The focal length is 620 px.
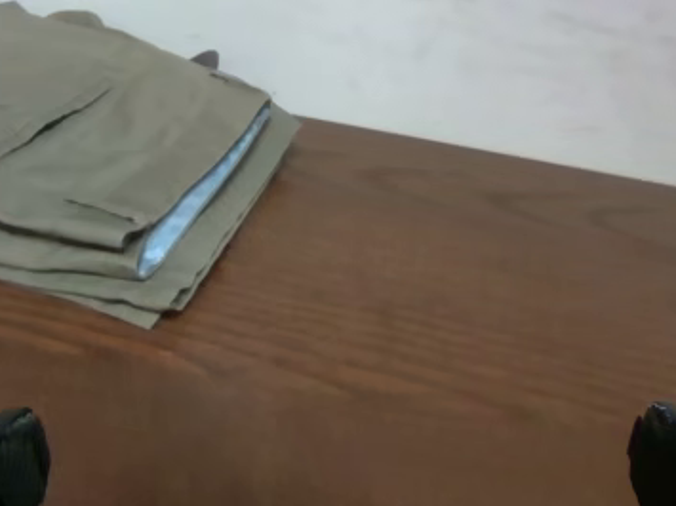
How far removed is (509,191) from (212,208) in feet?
0.92

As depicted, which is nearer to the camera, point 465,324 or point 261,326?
point 261,326

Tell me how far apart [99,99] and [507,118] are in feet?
1.21

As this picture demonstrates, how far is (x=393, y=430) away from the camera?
309 millimetres

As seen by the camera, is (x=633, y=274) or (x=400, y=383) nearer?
(x=400, y=383)

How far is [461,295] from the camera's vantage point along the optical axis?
410 millimetres

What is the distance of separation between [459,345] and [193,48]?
0.37m

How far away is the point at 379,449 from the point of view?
11.73 inches

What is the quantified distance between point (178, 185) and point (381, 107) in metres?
0.27

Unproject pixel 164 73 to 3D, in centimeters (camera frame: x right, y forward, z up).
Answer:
(-13.1, 46.2, 13.7)

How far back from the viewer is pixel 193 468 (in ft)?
0.89

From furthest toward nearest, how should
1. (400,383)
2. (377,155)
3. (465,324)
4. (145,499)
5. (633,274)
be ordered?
(377,155) → (633,274) → (465,324) → (400,383) → (145,499)

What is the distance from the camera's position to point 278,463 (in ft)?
0.92

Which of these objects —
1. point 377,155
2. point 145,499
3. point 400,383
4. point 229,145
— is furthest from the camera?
point 377,155

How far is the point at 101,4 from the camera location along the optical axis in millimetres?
542

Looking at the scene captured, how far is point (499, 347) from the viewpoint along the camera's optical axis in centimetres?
37.6

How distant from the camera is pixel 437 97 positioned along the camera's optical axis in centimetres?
58.2

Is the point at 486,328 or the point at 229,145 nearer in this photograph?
the point at 486,328

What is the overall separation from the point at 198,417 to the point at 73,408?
5.6 centimetres

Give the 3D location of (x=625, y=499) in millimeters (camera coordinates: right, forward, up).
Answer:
(139, 302, -119)

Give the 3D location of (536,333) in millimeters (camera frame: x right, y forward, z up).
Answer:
(125, 393, -51)

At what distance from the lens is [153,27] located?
1.811 feet

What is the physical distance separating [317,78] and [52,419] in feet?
1.30
